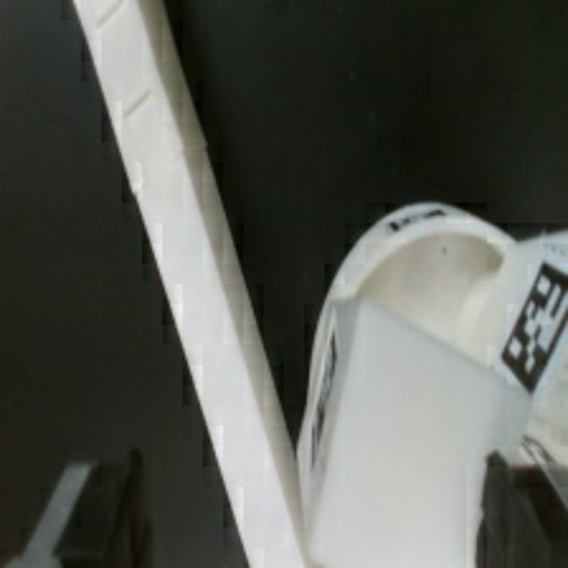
How far into the scene is the surface at column 100, row 417, counting from the camera, in mm? Use a full sentence.
Answer:
The camera sees the surface at column 100, row 417 at a depth of 196 millimeters.
What's the distance to the surface at column 173, row 366 from the camera position, in mm? Use a full sentence.
Answer:
The camera's distance to the surface at column 173, row 366 comes out to 189 millimeters.
Is it more than 300 millimeters from the camera to the surface at column 122, row 394? Yes or no?
Answer:
No
Next, the distance between the surface at column 150, row 282 and the surface at column 100, row 417. In mm, please. Use a full sentence.
Answer:
The Euclidean distance from the surface at column 150, row 282 to the surface at column 100, row 417 measures 47 millimeters.
What's the distance between the surface at column 122, row 394 and the surface at column 181, row 455, in mm? Use a full sentence.
Answer:
Going straight from the surface at column 122, row 394 to the surface at column 181, row 455 covers 32 millimeters.
